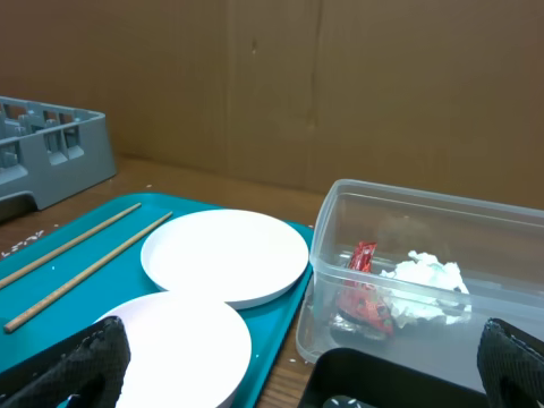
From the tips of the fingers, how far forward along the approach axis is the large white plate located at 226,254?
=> Roughly 29.9 cm.
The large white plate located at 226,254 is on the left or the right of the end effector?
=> Left.
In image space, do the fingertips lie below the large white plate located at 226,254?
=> Yes.
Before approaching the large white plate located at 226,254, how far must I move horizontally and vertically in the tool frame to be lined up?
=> Left 9.2 cm, down 16.6 cm.
